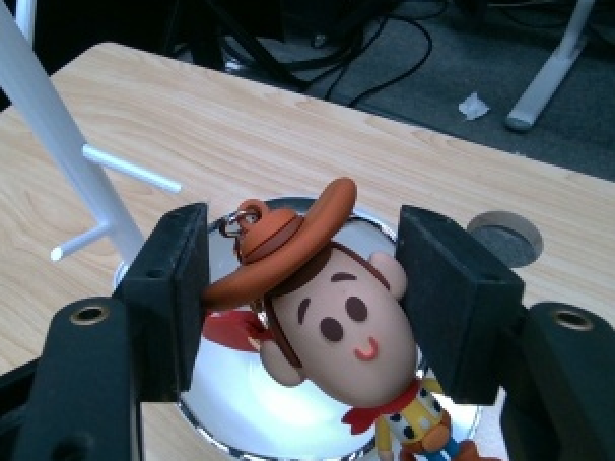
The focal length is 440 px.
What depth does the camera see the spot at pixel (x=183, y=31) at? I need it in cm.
139.5
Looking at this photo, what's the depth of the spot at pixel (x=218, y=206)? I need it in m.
0.370
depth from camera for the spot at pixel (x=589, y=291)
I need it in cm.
29.6
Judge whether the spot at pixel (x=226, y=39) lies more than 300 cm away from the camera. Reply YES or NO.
NO.
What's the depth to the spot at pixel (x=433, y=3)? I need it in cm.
172.6
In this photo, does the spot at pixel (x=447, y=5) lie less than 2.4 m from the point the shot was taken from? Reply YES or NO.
YES.
